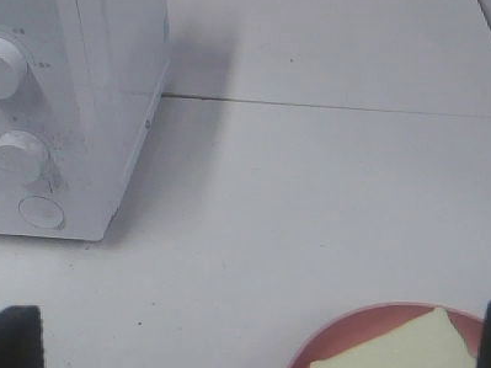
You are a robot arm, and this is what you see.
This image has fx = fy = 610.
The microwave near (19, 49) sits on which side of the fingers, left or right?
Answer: left
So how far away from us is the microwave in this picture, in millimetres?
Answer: 394
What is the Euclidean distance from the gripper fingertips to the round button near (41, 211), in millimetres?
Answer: 412
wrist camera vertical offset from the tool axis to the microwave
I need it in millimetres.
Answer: up by 13
